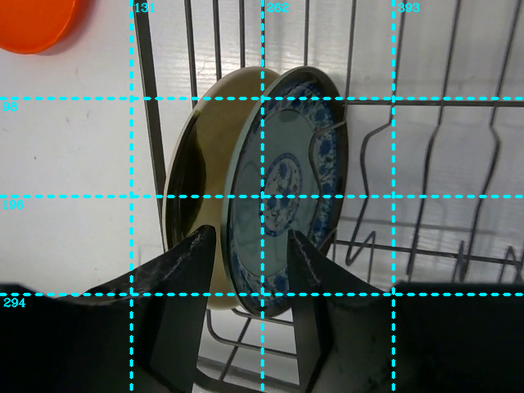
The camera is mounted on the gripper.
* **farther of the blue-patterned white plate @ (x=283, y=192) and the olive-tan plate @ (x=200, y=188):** blue-patterned white plate
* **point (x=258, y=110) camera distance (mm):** 139
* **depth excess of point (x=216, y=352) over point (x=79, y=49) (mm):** 82
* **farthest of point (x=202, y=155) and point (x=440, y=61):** point (x=440, y=61)
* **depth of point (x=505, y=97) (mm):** 213
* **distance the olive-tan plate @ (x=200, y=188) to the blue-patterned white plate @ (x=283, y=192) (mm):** 62
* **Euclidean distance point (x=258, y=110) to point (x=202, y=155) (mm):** 38
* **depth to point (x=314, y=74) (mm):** 181
